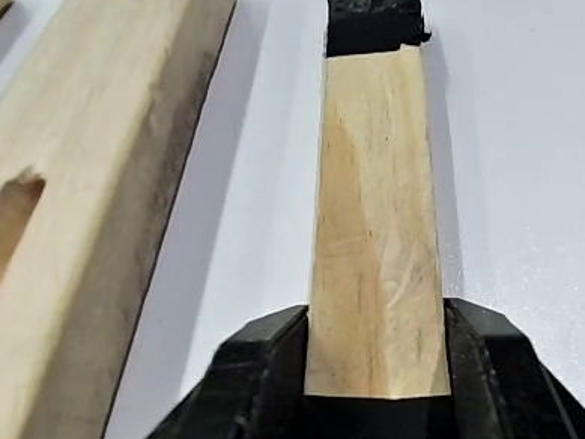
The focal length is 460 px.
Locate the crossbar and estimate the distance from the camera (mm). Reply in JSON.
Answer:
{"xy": [376, 232], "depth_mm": 107}

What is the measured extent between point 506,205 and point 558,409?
7.4 centimetres

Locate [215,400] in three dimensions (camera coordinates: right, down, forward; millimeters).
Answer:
(-11, 26, 64)

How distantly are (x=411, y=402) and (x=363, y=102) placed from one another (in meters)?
0.084

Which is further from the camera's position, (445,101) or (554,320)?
(445,101)

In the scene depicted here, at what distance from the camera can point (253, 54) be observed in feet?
0.599

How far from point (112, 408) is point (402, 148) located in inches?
3.77

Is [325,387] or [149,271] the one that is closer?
[325,387]

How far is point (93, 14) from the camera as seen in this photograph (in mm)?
171

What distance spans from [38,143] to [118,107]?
2.2 cm

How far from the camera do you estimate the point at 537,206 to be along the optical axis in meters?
0.117

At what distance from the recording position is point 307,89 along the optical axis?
0.542ft

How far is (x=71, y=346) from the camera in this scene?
0.099 m

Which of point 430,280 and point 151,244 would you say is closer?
point 430,280

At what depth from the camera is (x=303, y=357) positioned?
0.297 ft

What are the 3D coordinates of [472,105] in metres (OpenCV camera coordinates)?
(0.056, -0.035, 0.143)

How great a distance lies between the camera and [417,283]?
0.097m

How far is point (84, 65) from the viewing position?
154mm
